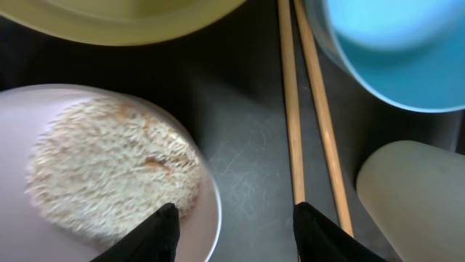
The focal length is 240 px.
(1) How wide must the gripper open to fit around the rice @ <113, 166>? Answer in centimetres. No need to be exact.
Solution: 10cm.
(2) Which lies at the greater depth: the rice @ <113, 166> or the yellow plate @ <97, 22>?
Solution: The rice.
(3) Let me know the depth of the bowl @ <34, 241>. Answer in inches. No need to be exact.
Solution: 5in.
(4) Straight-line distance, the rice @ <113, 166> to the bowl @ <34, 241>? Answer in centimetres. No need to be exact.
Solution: 7cm.
